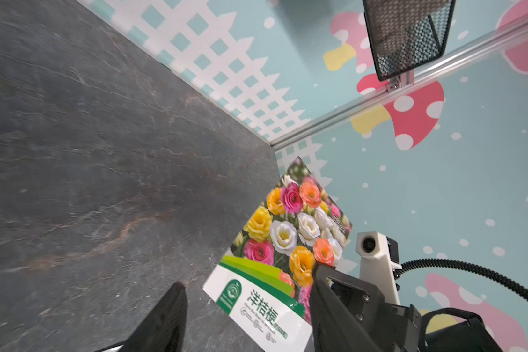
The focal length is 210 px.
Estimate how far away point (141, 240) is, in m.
0.277
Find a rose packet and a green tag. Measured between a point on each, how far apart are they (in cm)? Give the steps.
Rose packet: at (296, 231), depth: about 24.8 cm
Green tag: at (232, 290), depth: about 20.1 cm
Offset in the image plane: about 8.2 cm
Depth offset = 24.8 - 20.1 = 4.7 cm
Straight-line distance = sqrt(offset in the image plane^2 + depth offset^2) = sqrt(8.2^2 + 4.7^2) = 9.5 cm
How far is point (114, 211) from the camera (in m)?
0.261
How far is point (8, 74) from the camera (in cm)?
21.7
